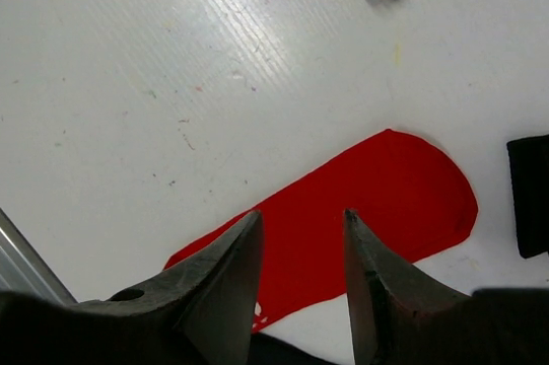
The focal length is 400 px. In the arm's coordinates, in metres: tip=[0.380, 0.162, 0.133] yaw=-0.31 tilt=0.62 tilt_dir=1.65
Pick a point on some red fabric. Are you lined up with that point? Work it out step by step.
Red fabric: pixel (407, 191)
Where the gripper would land if it went straight down: (356, 148)
Gap right in the image ~ 0.034 m
Gap up in the image ~ -0.026 m
Image right, in the arm's axes = (cos(yaw), sin(yaw)) = (cos(-0.31), sin(-0.31)) = (0.952, -0.305)
Image up, in the arm's axes = (-sin(yaw), cos(yaw)) = (0.305, 0.952)
Move = gap right * image right + gap up * image up = 0.034 * (0.952, -0.305) + (-0.026) * (0.305, 0.952) = (0.024, -0.035) m
New position = tip + move = (0.380, 0.162) + (0.024, -0.035) = (0.404, 0.127) m
Distance to move = sqrt(0.024**2 + (-0.035)**2) = 0.042 m
Lined up (within 0.02 m)? 0.042 >= 0.02, so no
